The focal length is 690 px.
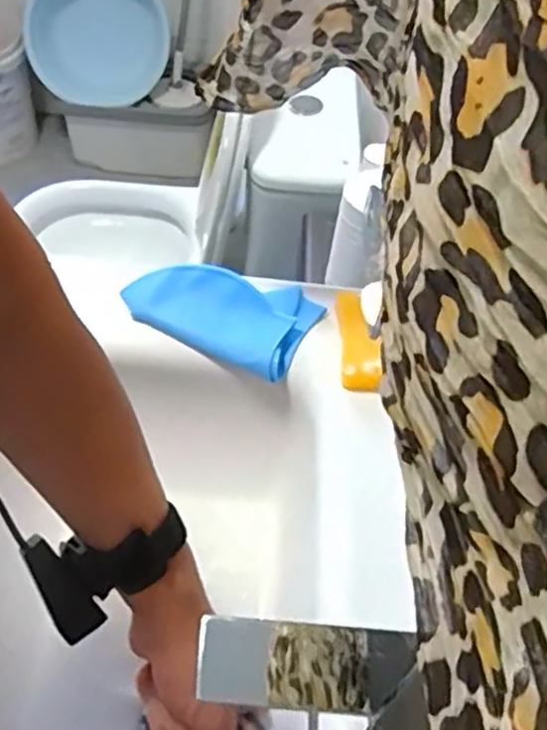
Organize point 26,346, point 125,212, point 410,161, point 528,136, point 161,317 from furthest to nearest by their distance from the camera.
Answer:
point 125,212
point 161,317
point 26,346
point 410,161
point 528,136

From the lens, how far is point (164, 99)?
1.88m

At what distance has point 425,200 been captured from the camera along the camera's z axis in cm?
25.0

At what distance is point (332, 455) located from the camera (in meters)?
0.66

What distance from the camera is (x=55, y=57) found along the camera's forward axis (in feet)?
5.83

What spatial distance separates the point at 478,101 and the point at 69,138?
6.350ft

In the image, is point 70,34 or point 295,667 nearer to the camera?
point 295,667

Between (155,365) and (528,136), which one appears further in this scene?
(155,365)

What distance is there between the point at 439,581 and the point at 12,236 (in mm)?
279

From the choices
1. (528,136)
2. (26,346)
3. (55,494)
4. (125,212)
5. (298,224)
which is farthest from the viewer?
(125,212)

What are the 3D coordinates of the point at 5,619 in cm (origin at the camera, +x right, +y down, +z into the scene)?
(-23.7, 22.3, 60.9)

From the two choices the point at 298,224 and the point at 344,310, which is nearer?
the point at 344,310

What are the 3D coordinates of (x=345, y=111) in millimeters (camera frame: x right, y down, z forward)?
(118, -414, 1108)

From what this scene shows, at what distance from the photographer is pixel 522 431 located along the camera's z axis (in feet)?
0.69

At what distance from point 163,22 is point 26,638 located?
1.65 meters

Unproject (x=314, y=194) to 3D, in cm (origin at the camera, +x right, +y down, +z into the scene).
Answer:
(5.9, -25.0, 99.3)

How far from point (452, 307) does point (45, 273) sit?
9.33 inches

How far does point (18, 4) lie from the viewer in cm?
175.0

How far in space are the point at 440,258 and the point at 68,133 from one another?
1915 millimetres

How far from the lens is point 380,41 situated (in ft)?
1.73

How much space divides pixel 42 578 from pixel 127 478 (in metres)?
0.10

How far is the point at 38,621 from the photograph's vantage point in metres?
0.62

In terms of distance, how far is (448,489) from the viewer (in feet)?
0.94
